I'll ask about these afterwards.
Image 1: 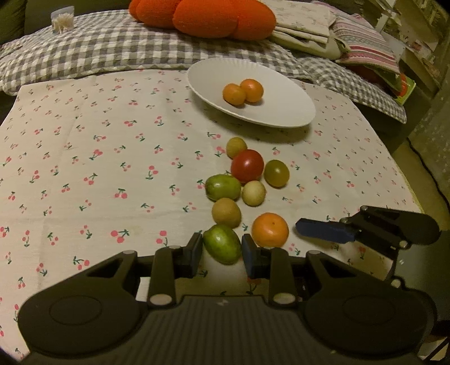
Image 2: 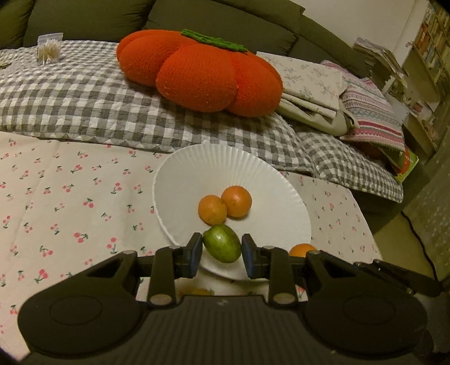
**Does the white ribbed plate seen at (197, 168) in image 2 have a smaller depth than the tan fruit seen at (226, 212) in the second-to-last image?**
nope

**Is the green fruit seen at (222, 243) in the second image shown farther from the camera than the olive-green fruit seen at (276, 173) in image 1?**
nope

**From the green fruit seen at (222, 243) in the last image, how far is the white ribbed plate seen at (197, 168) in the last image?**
15.9 centimetres

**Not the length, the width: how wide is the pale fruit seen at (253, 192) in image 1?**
2.6 centimetres

